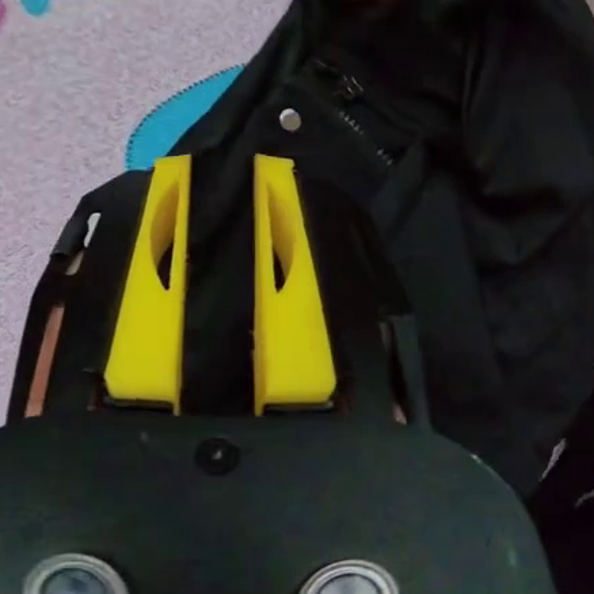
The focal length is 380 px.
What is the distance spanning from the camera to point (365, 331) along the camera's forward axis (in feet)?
0.268

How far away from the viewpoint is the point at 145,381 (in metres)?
0.067

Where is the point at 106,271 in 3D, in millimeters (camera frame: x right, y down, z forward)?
(-41, -4, 77)

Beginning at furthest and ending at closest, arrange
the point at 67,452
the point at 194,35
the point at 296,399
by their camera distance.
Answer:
1. the point at 194,35
2. the point at 296,399
3. the point at 67,452

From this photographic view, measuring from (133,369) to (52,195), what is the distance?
121 mm

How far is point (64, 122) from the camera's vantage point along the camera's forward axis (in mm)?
135

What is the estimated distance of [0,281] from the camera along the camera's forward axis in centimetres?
14.2

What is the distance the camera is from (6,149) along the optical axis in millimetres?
126

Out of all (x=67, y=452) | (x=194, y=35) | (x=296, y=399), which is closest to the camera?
(x=67, y=452)

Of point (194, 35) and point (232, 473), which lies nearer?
point (232, 473)

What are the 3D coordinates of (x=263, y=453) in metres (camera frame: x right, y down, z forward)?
(-0.004, 0.024, 0.059)

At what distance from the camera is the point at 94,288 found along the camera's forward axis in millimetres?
75

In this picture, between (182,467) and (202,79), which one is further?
(202,79)

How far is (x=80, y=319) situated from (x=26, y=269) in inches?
4.30

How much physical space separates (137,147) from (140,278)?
10.5 centimetres

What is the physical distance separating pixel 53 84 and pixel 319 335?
0.513 feet

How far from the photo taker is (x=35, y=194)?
138mm

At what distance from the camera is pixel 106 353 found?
6.8cm

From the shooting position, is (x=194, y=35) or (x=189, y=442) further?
(x=194, y=35)

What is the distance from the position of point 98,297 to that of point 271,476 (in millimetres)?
49

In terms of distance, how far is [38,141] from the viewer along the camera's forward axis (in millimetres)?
132

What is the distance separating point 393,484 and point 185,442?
0.033m

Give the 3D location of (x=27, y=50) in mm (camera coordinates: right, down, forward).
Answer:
(-120, -105, 116)
